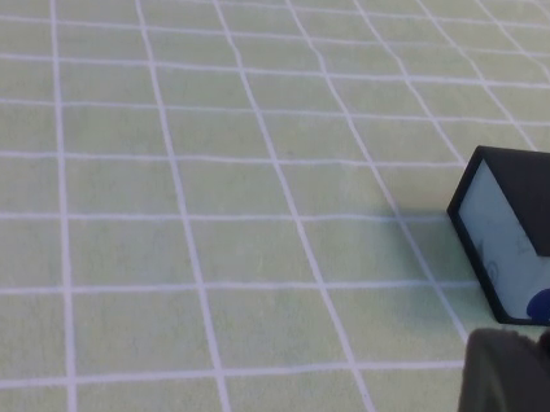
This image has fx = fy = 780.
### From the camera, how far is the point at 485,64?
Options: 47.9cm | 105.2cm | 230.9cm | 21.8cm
47.9cm

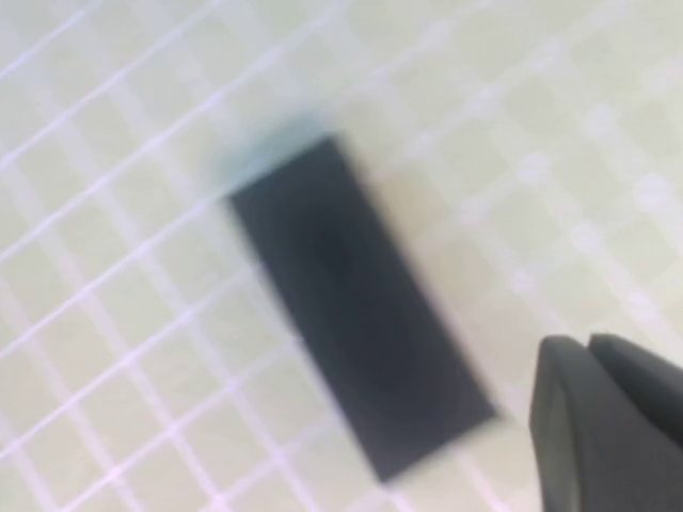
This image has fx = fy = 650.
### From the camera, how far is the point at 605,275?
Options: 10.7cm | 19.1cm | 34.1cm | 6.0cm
34.1cm

